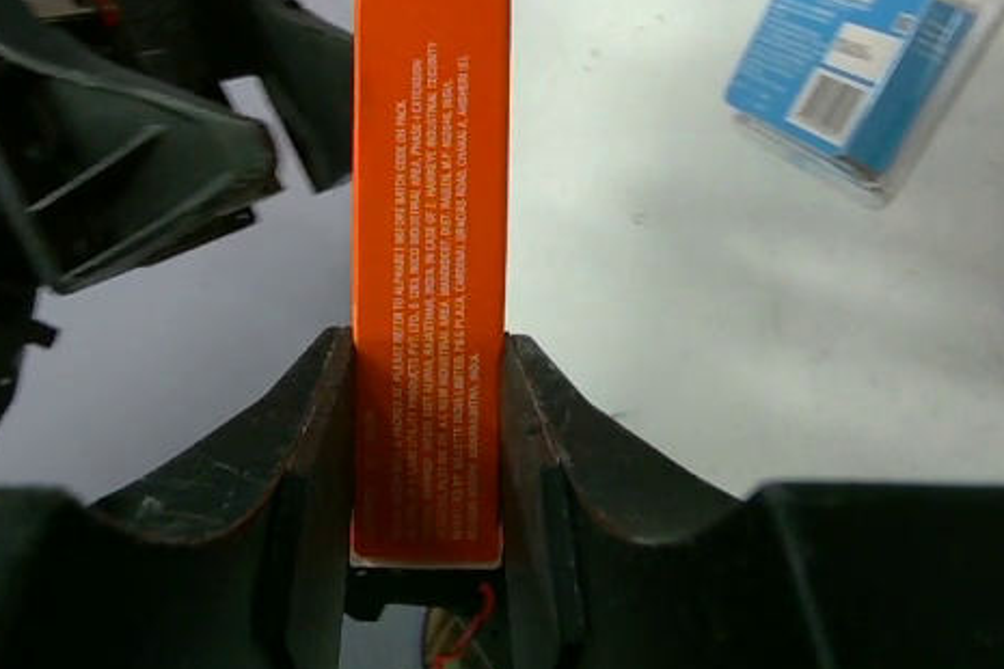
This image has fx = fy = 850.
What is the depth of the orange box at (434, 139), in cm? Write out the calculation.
True size ≈ 2.4 cm
Edge pixels: (355, 138), (509, 141)
Size in pixels = √((509 - 355)² + (141 - 138)²) = 154 px
Depth = focal length · true size / size in pixels = 850 · 2.4 / 154 = 13.2 cm
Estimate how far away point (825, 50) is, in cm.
34.5
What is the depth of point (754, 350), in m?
0.366
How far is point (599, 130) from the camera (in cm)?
51.8
